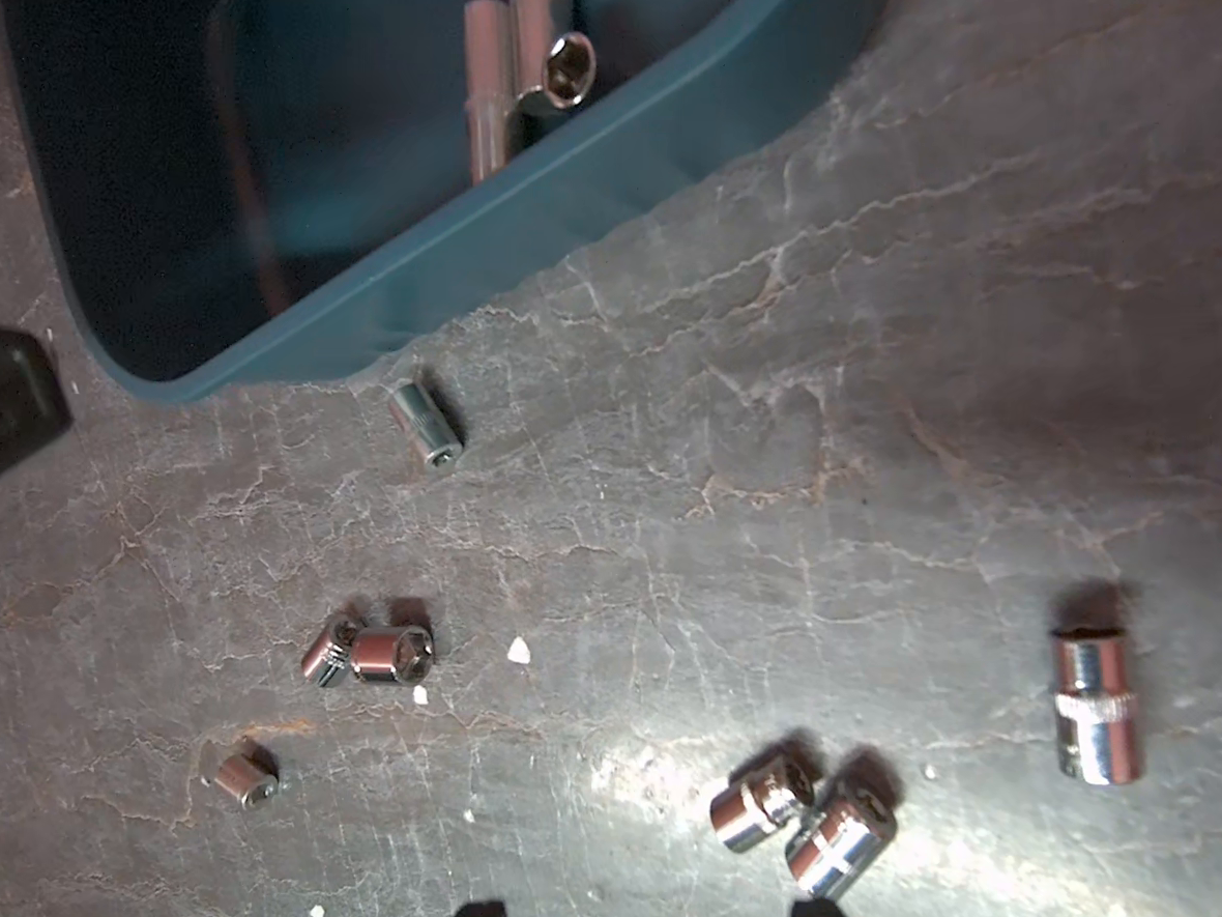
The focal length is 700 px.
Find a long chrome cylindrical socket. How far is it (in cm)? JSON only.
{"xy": [1095, 699], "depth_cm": 14.7}
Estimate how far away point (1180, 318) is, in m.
0.145
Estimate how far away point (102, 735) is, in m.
0.356
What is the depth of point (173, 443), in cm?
30.1
